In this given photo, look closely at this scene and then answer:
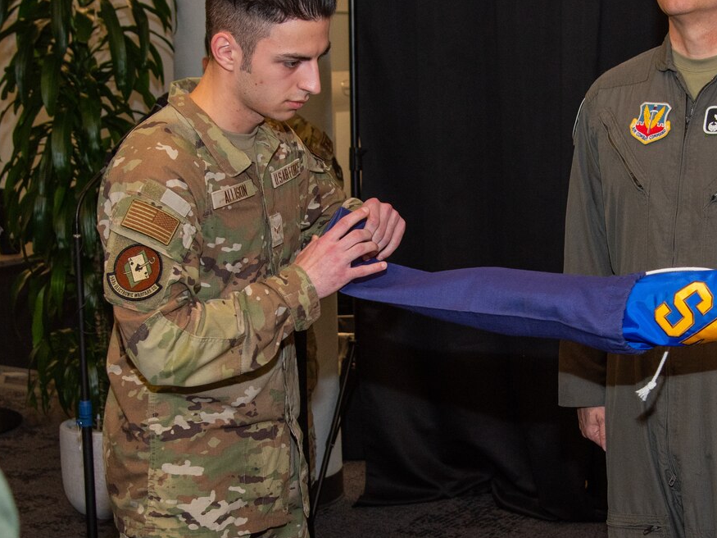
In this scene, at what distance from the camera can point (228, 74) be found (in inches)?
82.8

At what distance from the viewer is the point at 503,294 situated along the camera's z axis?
217cm

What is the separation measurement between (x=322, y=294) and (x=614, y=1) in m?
2.29

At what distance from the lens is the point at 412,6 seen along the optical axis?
444 cm

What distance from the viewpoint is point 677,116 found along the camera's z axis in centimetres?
224

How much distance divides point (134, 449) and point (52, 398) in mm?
4186

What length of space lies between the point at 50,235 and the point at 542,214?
5.63 ft

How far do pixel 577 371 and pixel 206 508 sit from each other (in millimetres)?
836

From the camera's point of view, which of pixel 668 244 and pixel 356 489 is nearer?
pixel 668 244

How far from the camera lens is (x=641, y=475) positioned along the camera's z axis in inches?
89.5

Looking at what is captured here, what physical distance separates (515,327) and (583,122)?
514 millimetres

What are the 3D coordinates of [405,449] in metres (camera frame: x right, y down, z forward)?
(0.18, 0.68, 4.59)

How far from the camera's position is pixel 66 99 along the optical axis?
14.1 ft

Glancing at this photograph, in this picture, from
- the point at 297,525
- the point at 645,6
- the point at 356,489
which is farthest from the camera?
the point at 356,489

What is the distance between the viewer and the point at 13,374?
22.0ft

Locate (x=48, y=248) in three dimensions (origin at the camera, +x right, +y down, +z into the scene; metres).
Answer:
(-1.09, -0.07, 4.40)

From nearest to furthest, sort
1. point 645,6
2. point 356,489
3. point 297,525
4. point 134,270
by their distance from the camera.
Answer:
point 134,270, point 297,525, point 645,6, point 356,489

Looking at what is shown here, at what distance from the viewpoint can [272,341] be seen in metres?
1.99

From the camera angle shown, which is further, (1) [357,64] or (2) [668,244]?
(1) [357,64]

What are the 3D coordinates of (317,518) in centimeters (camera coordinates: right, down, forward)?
(-15, 91, 445)

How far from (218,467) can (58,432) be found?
136 inches

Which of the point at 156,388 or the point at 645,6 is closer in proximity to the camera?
the point at 156,388

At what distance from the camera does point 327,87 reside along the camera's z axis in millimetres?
4495
